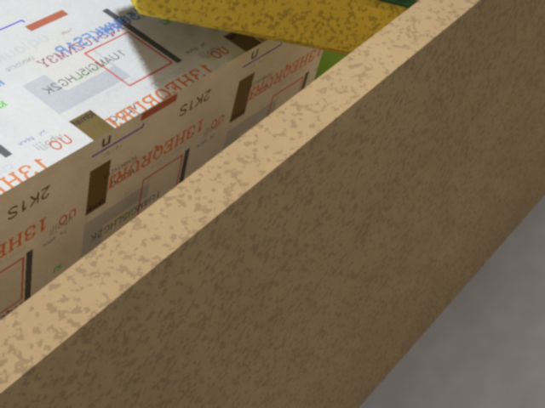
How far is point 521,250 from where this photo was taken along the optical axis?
0.40 meters

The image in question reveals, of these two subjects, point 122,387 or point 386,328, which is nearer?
point 122,387

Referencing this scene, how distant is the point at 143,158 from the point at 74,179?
1.15 inches

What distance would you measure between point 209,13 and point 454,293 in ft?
0.56

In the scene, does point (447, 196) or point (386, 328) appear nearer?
point (447, 196)

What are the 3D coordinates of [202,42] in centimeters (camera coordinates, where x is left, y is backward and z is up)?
(2.1, -28.9, 4.9)

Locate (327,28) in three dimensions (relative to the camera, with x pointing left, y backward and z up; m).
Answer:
(-0.016, -0.281, 0.052)

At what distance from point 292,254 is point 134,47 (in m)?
0.10

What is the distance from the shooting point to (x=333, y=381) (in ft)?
0.97

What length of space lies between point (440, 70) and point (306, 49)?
0.10m

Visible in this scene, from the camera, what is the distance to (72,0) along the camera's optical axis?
0.951 feet

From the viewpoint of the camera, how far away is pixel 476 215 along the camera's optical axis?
33.7 cm

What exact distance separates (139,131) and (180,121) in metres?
0.02

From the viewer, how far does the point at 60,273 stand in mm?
278

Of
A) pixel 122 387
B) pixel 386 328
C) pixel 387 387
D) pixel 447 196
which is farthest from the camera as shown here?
pixel 387 387

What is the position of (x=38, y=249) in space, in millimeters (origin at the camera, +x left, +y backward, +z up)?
(64, -260, -12)

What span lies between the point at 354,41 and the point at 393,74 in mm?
86

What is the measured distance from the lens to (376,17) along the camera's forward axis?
0.29 metres

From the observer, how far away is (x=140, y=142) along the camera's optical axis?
27.1 cm

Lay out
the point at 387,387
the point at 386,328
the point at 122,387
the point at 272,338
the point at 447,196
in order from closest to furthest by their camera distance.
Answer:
the point at 122,387 < the point at 272,338 < the point at 447,196 < the point at 386,328 < the point at 387,387

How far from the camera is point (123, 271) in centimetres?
16.0

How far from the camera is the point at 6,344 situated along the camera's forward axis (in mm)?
148
